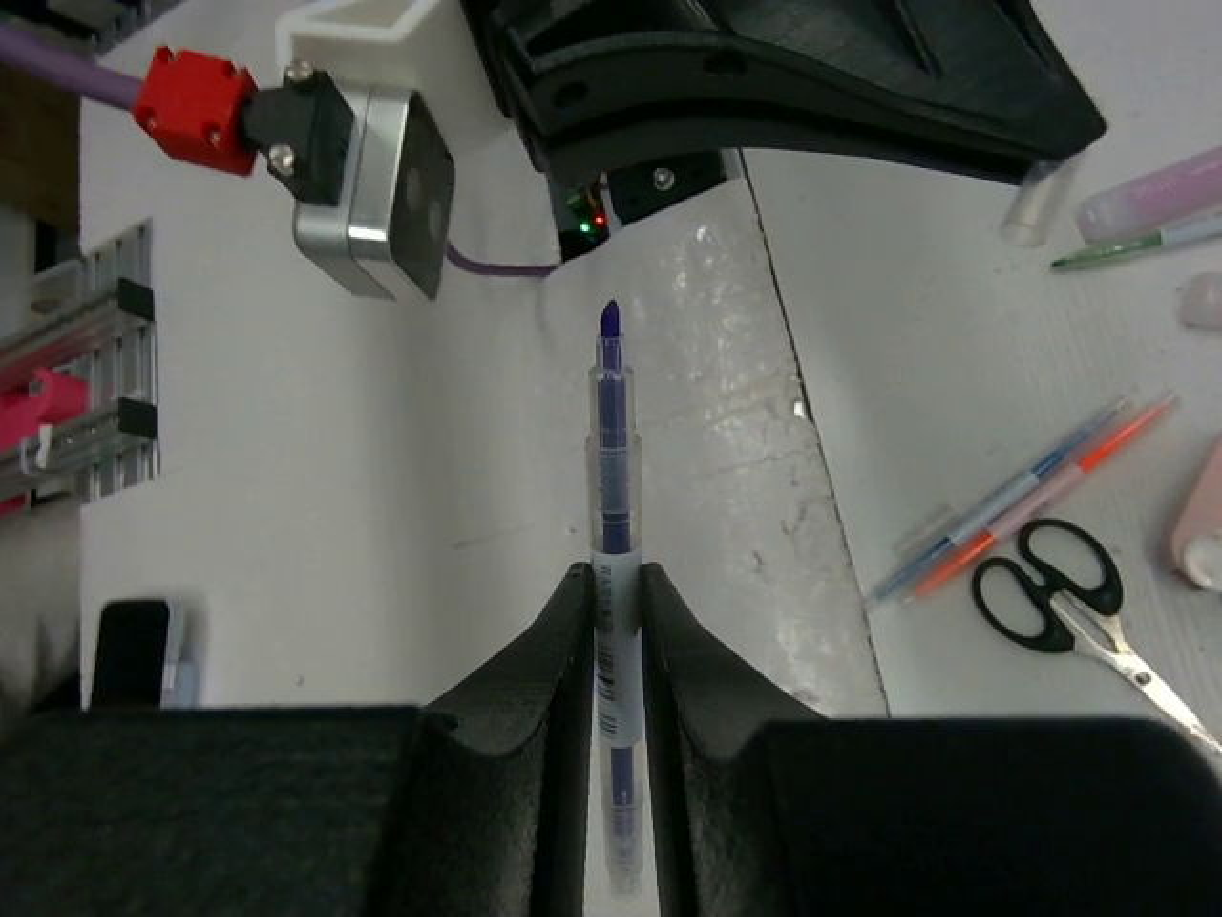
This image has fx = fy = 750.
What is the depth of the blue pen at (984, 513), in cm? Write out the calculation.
Physical size ≈ 15.0 cm
Edge pixels: (871, 605), (1125, 400)
Size in the image = sqrt((1125 - 871)^2 + (605 - 400)^2) = 326 px
Depth = focal length * physical size / size in the image = 750 * 15.0 / 326 = 34.5 cm
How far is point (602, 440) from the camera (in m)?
0.14
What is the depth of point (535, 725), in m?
0.07
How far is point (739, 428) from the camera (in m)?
0.41
